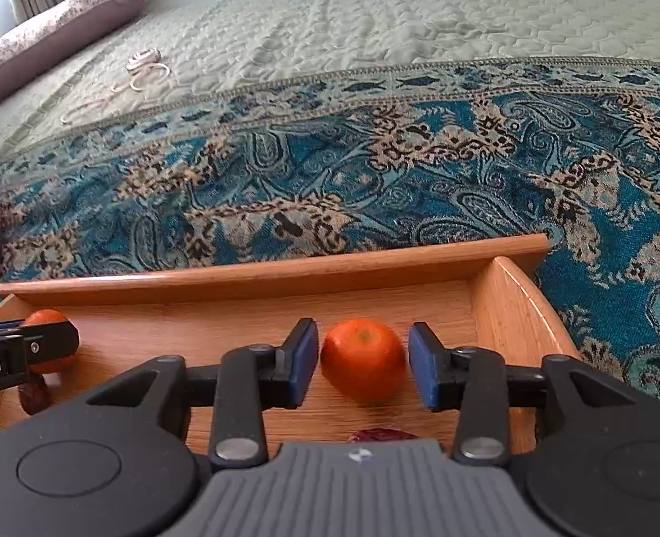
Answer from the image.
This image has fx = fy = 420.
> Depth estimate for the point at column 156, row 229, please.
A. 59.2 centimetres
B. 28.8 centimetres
B
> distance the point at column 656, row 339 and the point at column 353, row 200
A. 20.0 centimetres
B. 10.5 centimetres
A
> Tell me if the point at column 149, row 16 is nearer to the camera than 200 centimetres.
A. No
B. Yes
B
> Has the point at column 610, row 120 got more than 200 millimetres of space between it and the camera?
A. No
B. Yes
B
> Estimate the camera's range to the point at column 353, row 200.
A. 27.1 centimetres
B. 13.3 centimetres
A
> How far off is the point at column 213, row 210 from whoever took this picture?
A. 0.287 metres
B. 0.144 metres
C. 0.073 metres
A
